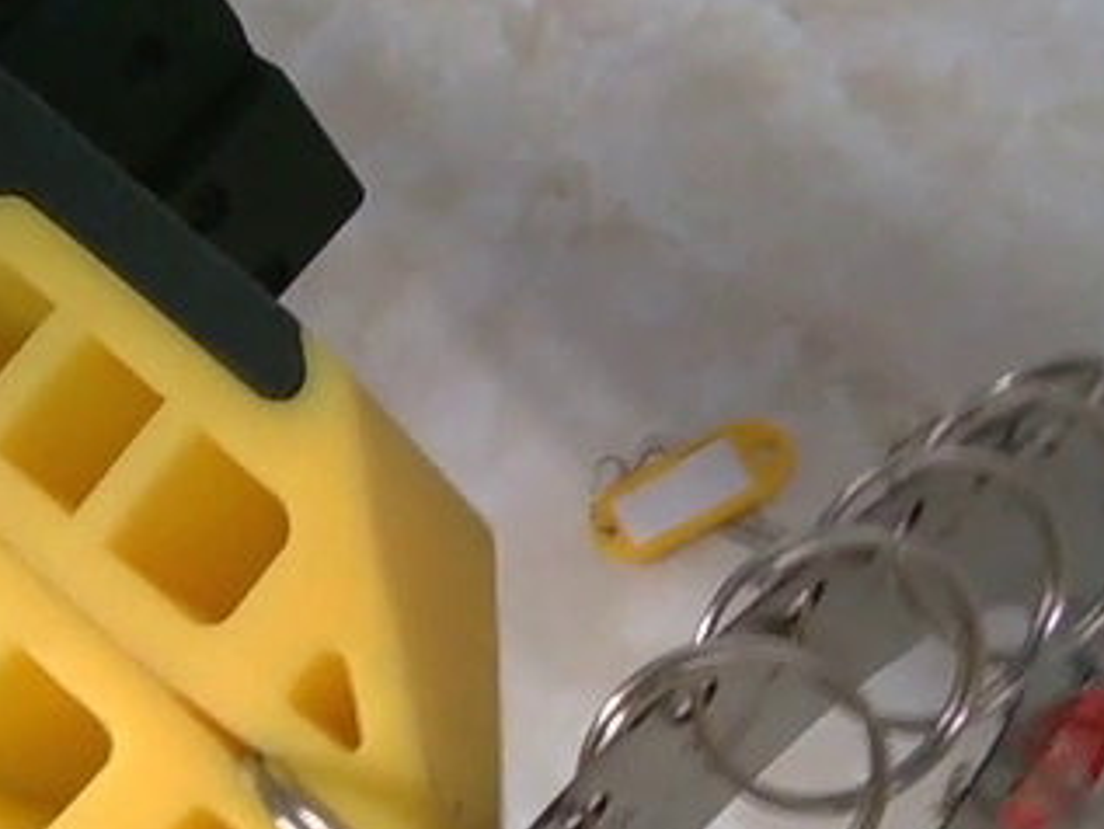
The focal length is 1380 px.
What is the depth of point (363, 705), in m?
0.092
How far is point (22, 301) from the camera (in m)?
0.101
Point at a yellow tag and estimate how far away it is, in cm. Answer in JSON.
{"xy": [680, 492], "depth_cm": 30.7}
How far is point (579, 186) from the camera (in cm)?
37.1
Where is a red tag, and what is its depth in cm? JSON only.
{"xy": [1067, 771], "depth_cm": 25.0}
